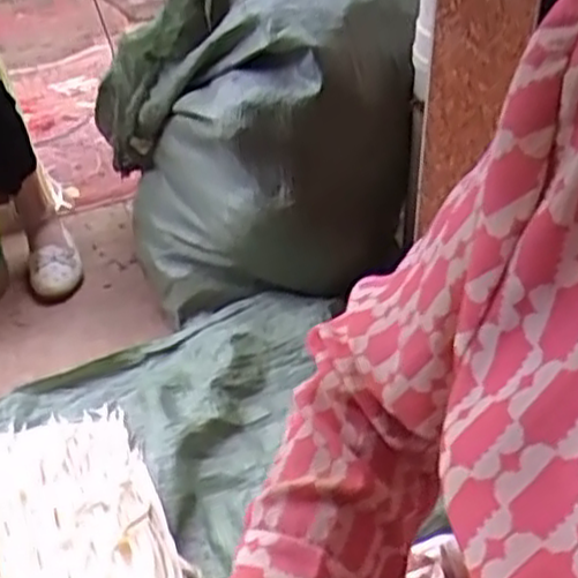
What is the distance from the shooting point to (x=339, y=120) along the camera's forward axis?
117.4cm

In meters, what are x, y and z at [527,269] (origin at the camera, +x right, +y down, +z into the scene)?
(0.080, -0.007, 0.287)

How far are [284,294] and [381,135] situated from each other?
283 millimetres

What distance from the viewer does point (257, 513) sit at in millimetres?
396

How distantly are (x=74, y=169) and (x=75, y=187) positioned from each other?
162 mm

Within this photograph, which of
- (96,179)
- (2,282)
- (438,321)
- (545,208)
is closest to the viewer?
(545,208)

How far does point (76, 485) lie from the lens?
100.2 cm

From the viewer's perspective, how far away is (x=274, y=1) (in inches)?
46.08

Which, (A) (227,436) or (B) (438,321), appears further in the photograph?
(A) (227,436)

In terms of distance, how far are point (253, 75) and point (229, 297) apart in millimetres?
366

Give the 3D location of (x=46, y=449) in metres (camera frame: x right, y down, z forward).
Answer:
(-0.308, 0.203, 1.070)

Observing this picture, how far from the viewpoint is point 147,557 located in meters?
0.927

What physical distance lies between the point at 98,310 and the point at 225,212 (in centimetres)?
40.5

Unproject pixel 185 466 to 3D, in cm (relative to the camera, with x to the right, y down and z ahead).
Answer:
(-12.9, 22.0, 105.1)

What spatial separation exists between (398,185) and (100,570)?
0.733 m

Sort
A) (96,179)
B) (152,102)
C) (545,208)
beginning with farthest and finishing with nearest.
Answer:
(96,179), (152,102), (545,208)

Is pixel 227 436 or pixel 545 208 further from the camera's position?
pixel 227 436

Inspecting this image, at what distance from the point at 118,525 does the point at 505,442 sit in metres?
0.741

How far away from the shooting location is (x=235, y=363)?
1.209 m

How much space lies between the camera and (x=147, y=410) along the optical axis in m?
1.177

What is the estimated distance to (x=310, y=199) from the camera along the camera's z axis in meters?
1.206

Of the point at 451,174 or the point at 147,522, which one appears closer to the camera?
the point at 147,522

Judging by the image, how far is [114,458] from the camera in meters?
1.068
